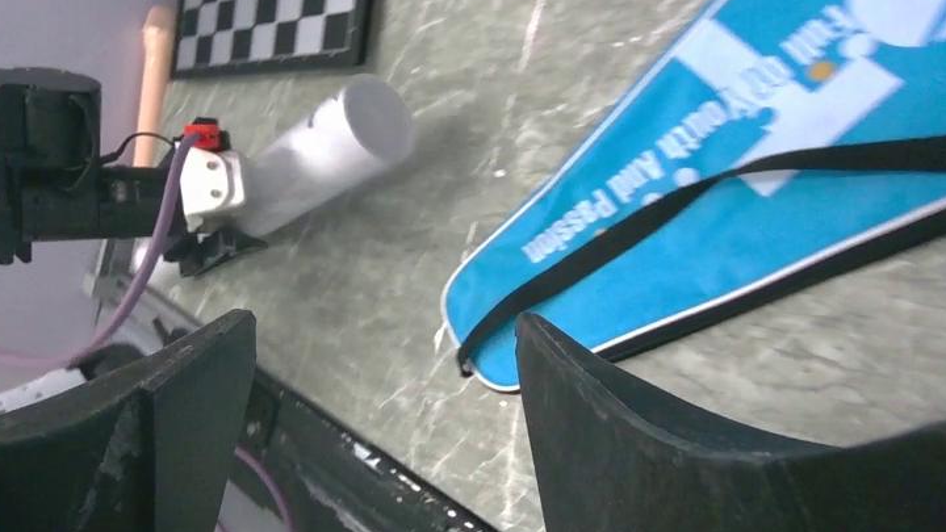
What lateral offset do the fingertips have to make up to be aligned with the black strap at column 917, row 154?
Roughly 261mm right.
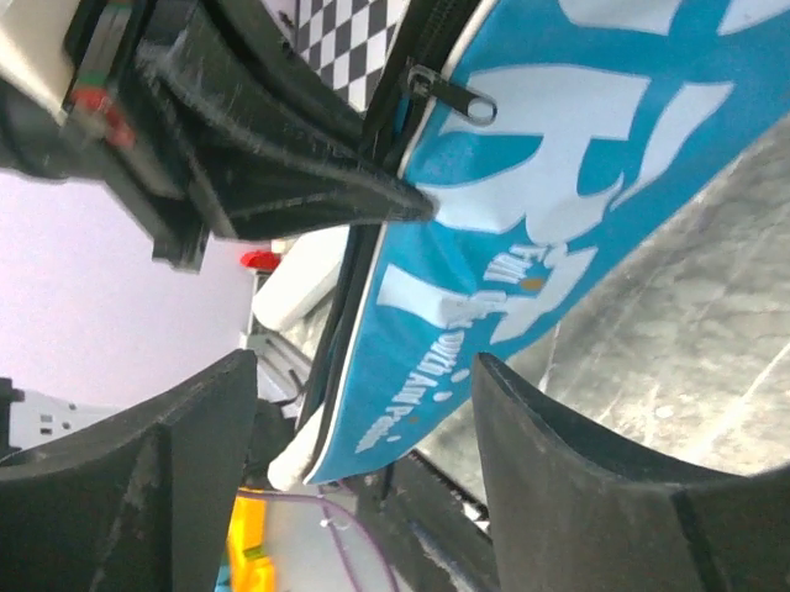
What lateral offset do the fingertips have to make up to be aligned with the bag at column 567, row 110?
Roughly 68mm right.
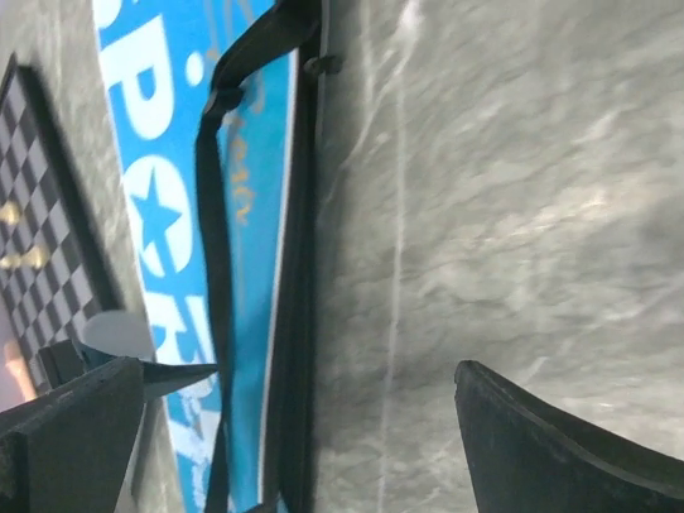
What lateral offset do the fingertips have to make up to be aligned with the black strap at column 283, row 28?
Roughly 12mm left.
